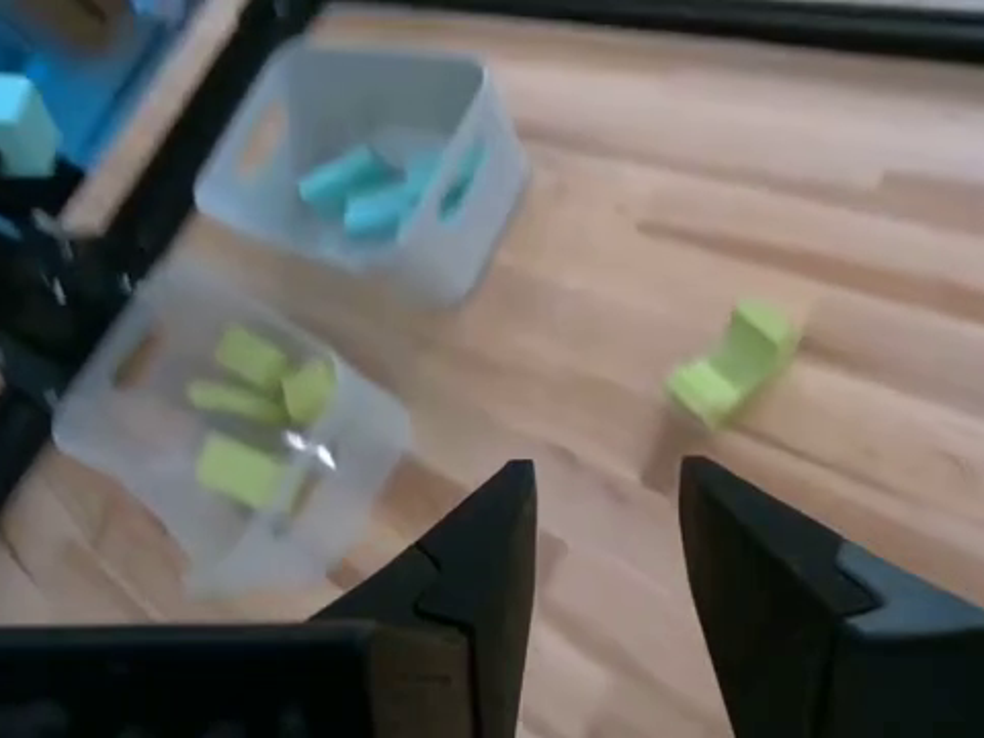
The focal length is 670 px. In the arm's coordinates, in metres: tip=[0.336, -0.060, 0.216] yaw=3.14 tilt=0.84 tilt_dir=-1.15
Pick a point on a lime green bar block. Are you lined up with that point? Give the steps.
Lime green bar block: at (240, 472)
Spot straight below the gripper: (787, 587)
Error right in the image ≈ -0.305 m
Error up in the image ≈ 0.072 m
Image right, in the arm's axes = (cos(yaw), sin(yaw)) = (cos(3.14), sin(3.14)) = (-1.000, 0.002)
Image up, in the arm's axes = (-sin(yaw), cos(yaw)) = (-0.002, -1.000)
Move = error right * image right + error up * image up = -0.305 * (-1.000, 0.002) + 0.072 * (-0.002, -1.000) = (0.305, -0.073) m
New position = tip + move = (0.336, -0.060) + (0.305, -0.073) = (0.641, -0.133) m
Length of the move = sqrt(0.305^2 + (-0.073)^2) = 0.314 m
Lined up (within 0.02 m)? 0.314 >= 0.02, so no
